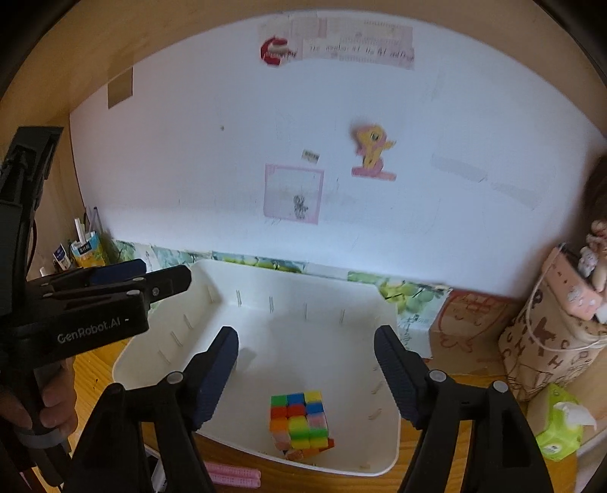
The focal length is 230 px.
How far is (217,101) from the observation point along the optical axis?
21.7 centimetres

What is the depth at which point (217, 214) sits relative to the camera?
313 mm

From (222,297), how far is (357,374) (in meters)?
0.26

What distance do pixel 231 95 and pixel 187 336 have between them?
1.154 feet

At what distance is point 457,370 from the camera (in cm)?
28.8

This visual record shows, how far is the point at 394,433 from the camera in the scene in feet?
0.53

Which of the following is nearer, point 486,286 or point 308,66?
point 308,66

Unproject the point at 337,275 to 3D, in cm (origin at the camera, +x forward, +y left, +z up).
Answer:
(32.7, -4.3, -1.0)

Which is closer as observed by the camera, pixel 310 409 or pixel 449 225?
pixel 310 409

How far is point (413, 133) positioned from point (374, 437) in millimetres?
348

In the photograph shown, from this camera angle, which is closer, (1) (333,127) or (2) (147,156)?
(1) (333,127)

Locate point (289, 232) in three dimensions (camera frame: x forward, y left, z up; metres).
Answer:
(0.306, 0.023, 0.047)

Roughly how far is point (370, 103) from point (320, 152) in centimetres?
8.1

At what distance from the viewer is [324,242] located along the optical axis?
0.995ft

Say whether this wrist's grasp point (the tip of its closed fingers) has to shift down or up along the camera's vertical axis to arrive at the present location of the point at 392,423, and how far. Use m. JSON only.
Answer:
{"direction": "down", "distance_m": 0.112}

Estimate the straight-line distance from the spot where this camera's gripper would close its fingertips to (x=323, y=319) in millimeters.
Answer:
247

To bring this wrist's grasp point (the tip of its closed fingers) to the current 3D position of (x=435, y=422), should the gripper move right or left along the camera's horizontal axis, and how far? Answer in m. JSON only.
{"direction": "right", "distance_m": 0.039}

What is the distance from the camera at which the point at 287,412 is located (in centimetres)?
19.5

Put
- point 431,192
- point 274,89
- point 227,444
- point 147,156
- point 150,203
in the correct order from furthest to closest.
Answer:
point 150,203 > point 147,156 > point 431,192 > point 274,89 > point 227,444

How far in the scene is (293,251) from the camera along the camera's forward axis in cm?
32.1

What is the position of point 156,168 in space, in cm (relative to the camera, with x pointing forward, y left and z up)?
(28.5, 23.6, 15.6)

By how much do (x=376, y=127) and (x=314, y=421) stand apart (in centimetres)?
28.8

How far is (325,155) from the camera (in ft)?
0.78

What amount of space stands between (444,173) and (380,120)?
0.09m

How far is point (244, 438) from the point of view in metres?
0.22

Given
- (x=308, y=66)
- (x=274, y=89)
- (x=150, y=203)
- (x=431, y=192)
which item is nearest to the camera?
(x=308, y=66)

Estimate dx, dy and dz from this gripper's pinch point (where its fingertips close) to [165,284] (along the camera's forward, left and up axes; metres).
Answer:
(0.001, 0.092, 0.026)
